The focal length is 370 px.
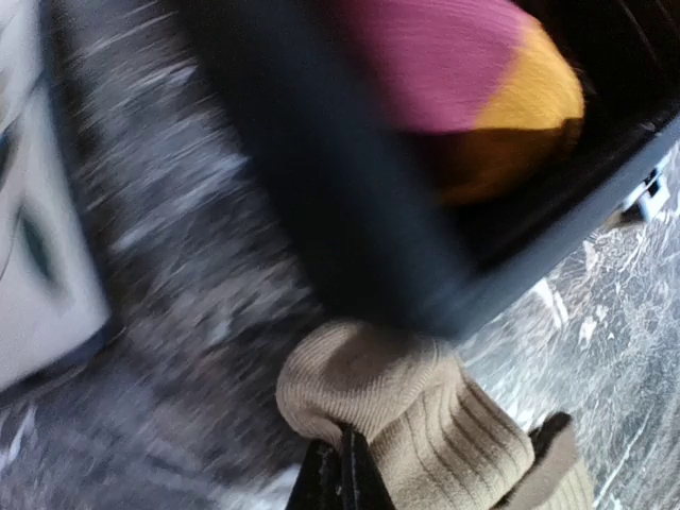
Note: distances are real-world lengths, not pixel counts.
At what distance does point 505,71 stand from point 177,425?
5.13 inches

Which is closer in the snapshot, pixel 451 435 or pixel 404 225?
pixel 404 225

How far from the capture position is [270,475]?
0.106 m

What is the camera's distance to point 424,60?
0.206 feet

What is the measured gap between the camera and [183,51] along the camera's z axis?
11.3 centimetres

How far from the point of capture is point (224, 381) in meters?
0.107

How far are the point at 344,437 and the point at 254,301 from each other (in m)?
0.049

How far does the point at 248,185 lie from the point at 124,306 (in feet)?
0.183

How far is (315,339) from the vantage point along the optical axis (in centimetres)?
9.9

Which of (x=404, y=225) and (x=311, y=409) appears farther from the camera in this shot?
(x=311, y=409)

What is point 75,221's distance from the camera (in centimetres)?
8.5

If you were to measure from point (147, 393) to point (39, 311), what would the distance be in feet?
0.139

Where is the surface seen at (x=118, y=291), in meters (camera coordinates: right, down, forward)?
(-0.067, 0.011, 0.102)

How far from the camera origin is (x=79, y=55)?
10.4 cm

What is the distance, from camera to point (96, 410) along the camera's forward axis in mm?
96

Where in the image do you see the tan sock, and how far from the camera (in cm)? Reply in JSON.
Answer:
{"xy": [425, 426], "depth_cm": 9.6}

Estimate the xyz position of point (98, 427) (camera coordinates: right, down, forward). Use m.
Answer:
(-0.078, 0.057, 0.095)
